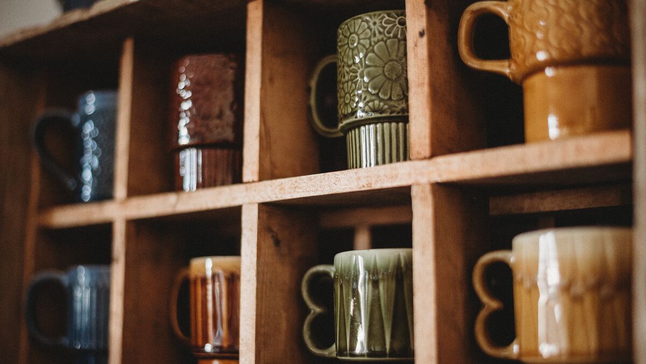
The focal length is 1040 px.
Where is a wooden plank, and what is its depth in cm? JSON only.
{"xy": [387, 180], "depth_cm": 73.1}
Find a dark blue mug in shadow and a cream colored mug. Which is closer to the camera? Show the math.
Dark blue mug in shadow: pixel (85, 147), depth ≈ 96.7 cm
Cream colored mug: pixel (563, 295), depth ≈ 65.6 cm
Compare the depths: 65.6 < 96.7
Closer to the camera: cream colored mug
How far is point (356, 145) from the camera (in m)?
0.783
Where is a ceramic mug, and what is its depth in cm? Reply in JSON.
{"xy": [366, 89], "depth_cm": 77.0}
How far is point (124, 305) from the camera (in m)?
0.878
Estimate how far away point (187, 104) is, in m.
0.873
